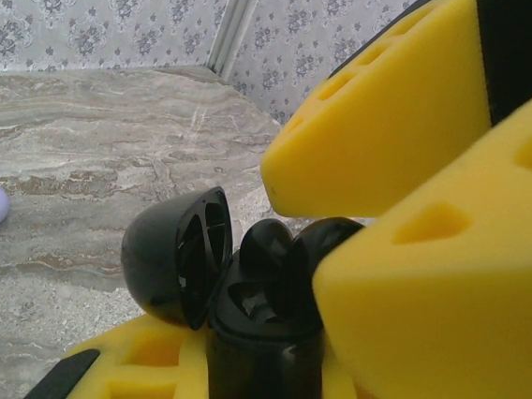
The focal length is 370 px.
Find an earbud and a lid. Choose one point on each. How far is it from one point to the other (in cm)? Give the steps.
Earbud: pixel (266, 243), depth ~ 8.2 cm
Lid: pixel (176, 244), depth ~ 6.1 cm
Offset across the image ~ 1.6 cm
Depth offset = 8.2 - 6.1 = 2.1 cm
Distance = sqrt(offset across the image**2 + depth offset**2) = sqrt(1.6**2 + 2.1**2) = 2.6 cm
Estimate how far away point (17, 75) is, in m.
0.492
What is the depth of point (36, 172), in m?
0.374
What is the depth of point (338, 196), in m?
0.087
